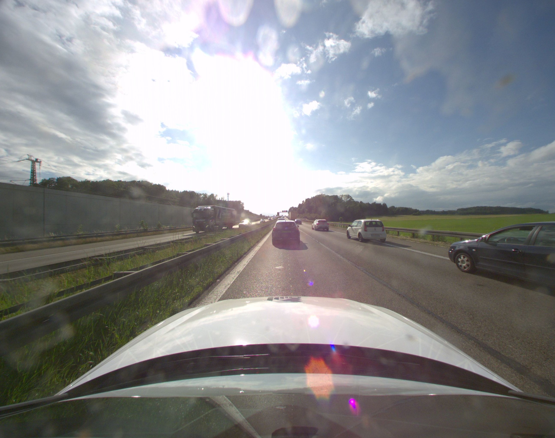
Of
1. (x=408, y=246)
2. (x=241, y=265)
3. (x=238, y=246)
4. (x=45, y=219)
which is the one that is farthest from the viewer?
(x=45, y=219)

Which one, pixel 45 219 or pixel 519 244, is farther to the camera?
pixel 45 219

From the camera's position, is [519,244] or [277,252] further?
[277,252]

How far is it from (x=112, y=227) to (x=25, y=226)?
10241 mm

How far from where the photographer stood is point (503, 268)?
4.78 metres

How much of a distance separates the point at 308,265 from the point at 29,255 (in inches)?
658

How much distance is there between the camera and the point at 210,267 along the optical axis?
5643 millimetres

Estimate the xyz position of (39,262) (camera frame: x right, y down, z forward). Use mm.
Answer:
(-11220, 2054, 9632)

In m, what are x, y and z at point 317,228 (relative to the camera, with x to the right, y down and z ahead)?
(4.57, 1.40, 26.39)

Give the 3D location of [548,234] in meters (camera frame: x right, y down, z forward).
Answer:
(5.33, 0.33, 4.15)

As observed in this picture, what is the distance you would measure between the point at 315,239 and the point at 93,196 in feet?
99.8

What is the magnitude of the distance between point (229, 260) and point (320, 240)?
9.19 m

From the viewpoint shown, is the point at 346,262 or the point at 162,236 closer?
the point at 346,262

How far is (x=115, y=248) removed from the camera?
557 inches

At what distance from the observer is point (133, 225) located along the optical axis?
34889 mm

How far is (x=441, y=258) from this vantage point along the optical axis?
7.72 m

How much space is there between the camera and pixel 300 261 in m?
7.47

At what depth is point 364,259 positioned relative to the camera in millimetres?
7733

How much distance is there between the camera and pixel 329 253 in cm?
908

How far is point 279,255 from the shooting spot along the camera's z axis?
8931mm

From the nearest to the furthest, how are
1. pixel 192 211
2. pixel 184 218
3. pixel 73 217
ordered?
pixel 73 217
pixel 184 218
pixel 192 211

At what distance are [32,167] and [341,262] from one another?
5877 centimetres

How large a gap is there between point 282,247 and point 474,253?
7.82m
